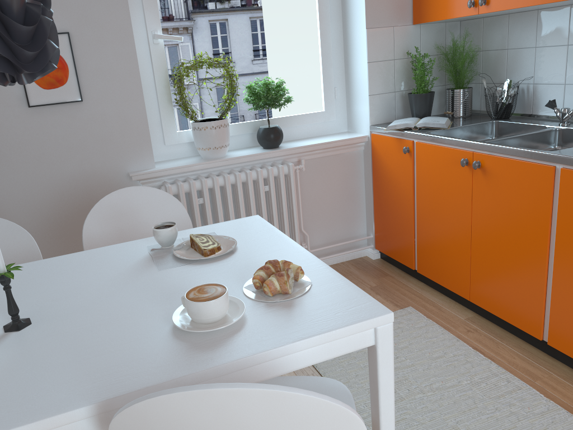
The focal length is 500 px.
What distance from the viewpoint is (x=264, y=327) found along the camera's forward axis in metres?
1.03

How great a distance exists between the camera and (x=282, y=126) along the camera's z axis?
9.96 ft

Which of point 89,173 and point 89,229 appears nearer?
point 89,229

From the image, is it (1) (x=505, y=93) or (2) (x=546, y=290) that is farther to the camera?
(1) (x=505, y=93)

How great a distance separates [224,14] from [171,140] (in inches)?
30.1

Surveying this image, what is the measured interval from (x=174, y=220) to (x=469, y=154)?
4.43ft

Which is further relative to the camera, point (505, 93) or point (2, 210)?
point (505, 93)

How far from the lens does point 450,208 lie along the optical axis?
2.45 metres

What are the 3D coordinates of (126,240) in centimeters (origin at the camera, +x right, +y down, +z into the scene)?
(-57, 12, 194)

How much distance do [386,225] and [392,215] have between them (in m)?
0.10

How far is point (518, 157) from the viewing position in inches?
79.4

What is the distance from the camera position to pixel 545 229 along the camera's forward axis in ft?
6.38

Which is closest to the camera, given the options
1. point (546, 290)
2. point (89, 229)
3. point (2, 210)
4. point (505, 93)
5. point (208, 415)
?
point (208, 415)

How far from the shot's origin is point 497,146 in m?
2.09

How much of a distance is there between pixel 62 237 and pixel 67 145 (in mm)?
477

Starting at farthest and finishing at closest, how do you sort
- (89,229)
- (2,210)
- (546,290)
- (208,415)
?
(2,210) > (546,290) > (89,229) > (208,415)

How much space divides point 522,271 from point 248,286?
56.2 inches

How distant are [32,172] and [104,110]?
1.53 feet

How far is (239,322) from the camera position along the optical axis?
3.47 ft

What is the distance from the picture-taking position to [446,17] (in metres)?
2.65

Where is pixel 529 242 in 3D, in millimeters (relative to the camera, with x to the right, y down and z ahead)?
(1056, 134, 2033)

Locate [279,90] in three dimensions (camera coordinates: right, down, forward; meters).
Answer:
(0.04, -0.67, 2.79)

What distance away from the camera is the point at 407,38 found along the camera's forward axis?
2.93 m
